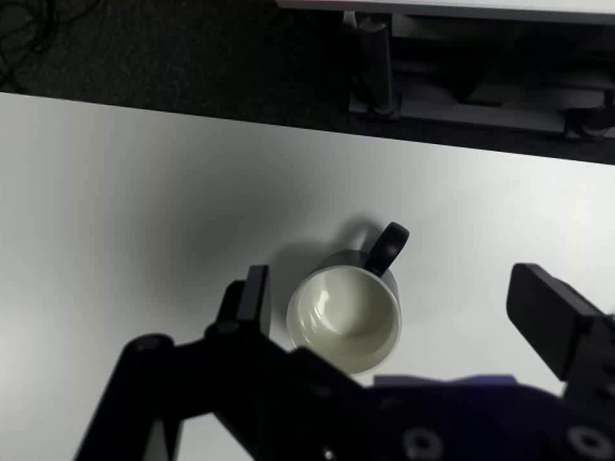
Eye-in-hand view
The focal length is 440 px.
Checking the surface at (24, 339) against the surface at (587, 192), the farther from the camera turns out to be the surface at (24, 339).
Looking through the camera, the surface at (334, 240) is about 427 mm away.
The estimated depth of the surface at (396, 109) from the camera is 1152 mm.
The surface at (546, 264) sits 392 mm from the camera.
distance from the surface at (587, 192) to the surface at (334, 240) is roughly 224 mm
Along the camera's viewing axis, the surface at (445, 258) is 408 mm out.
The estimated distance from the surface at (24, 339) to the surface at (528, 184) is 565 mm.
In this image, the depth of the surface at (528, 184) is roughly 389 mm.
